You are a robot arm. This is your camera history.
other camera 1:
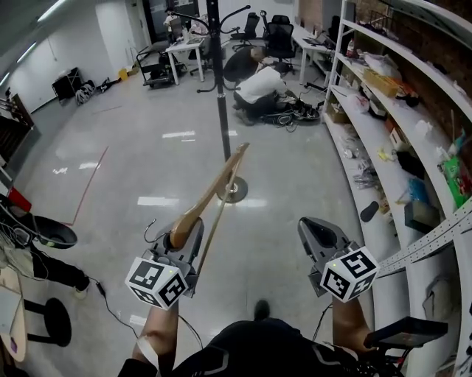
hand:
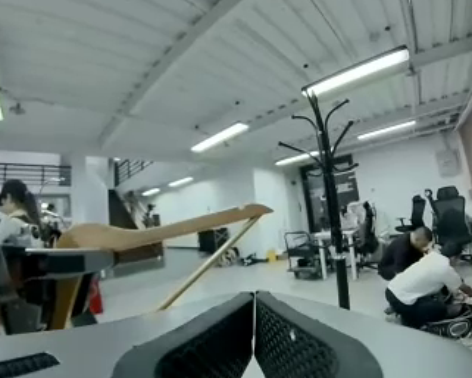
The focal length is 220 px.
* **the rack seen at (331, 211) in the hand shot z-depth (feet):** 3.0
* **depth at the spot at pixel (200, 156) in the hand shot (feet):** 16.9
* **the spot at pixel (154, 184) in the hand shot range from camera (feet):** 18.4
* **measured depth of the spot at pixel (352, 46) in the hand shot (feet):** 6.7
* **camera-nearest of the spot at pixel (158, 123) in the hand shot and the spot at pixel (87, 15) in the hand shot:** spot at pixel (87, 15) in the hand shot
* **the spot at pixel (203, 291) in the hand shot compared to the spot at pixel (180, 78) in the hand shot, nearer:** spot at pixel (180, 78) in the hand shot
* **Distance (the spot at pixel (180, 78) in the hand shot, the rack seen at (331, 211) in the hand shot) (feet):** 7.8
